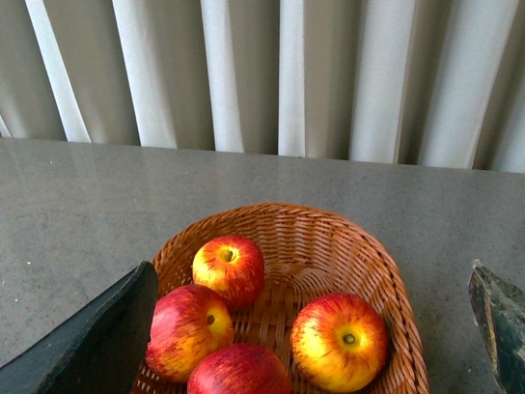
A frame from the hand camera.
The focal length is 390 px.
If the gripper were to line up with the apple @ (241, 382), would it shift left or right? Left.
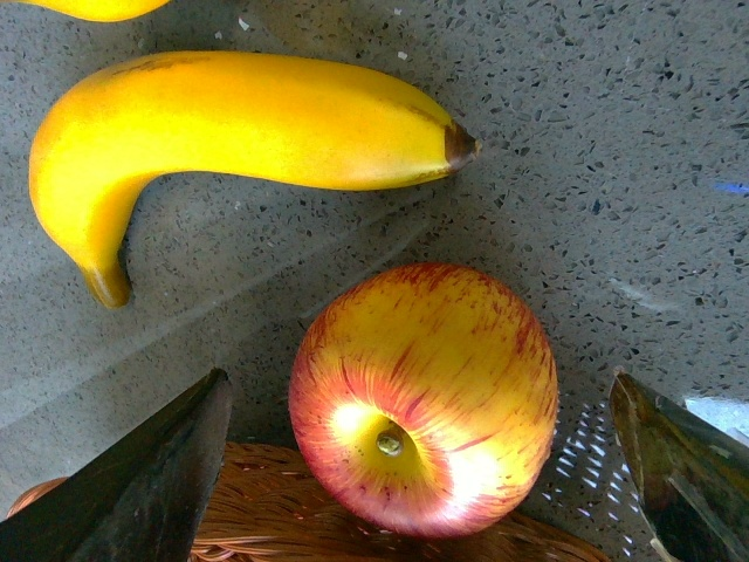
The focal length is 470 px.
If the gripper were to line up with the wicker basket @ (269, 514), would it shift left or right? Left.
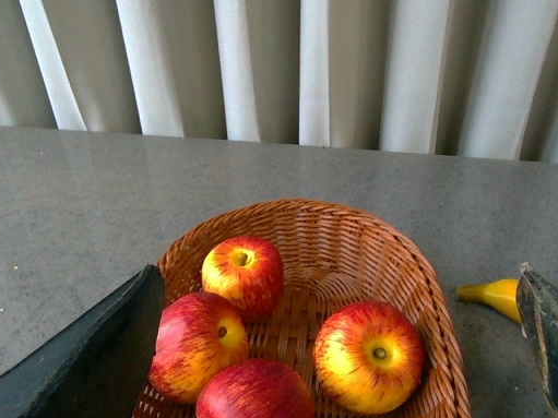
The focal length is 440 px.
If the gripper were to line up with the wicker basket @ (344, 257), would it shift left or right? Right.
